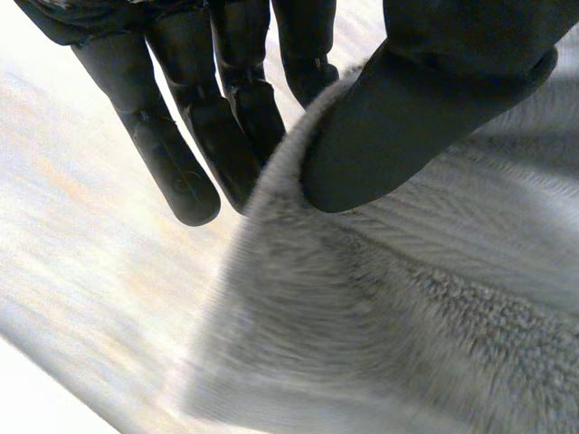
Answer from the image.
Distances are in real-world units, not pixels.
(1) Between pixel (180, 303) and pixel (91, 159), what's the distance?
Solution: The segment joining pixel (180, 303) and pixel (91, 159) has a length of 0.251 metres.
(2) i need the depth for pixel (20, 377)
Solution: The distance between the lens and pixel (20, 377) is 0.479 metres.
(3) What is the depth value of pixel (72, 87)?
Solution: From the lens, pixel (72, 87) is about 0.502 metres away.
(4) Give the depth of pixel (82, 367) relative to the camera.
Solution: Pixel (82, 367) lies at roughly 0.526 metres from the camera.
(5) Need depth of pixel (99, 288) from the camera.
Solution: In this image, the depth of pixel (99, 288) is roughly 0.533 metres.
